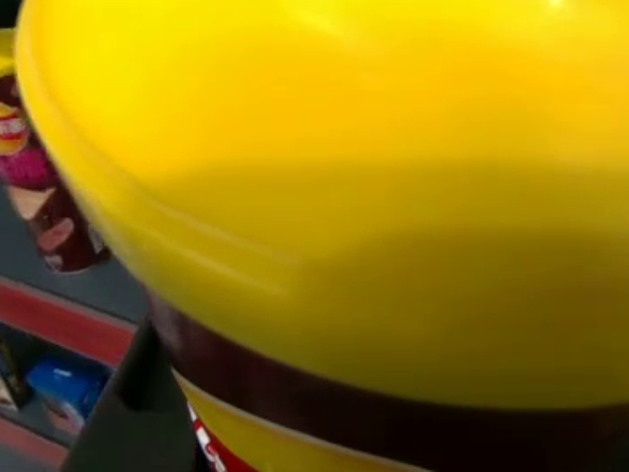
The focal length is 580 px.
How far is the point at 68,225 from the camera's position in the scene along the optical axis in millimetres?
514

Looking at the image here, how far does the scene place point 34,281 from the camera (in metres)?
0.53

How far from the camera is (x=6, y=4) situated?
720mm

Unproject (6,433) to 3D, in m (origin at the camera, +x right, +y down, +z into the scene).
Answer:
(-0.485, 0.311, 0.886)

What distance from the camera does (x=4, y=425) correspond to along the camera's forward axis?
0.88 metres

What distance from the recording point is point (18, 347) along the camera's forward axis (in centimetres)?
84.4

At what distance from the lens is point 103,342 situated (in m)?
0.51

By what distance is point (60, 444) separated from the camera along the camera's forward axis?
83.3 cm

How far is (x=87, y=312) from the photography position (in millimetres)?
506

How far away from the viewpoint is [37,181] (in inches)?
18.53
